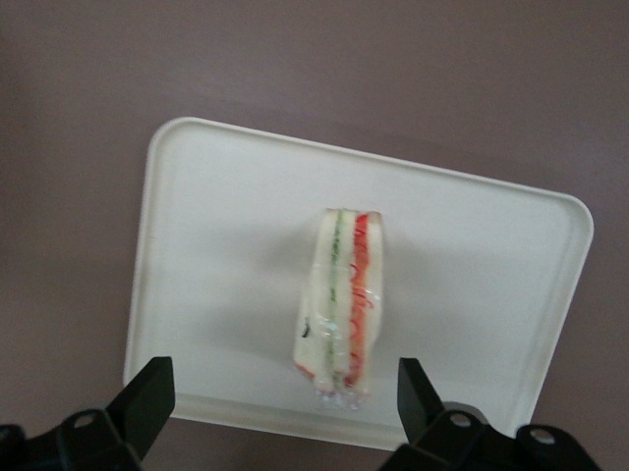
**Give the lateral move that would center the gripper on the sandwich. Tell me briefly.**
Roughly 2.8 cm right for the sandwich.

**how far forward must the claw go to be level with the sandwich
Answer in a sentence.**
The sandwich is 11.0 cm ahead.

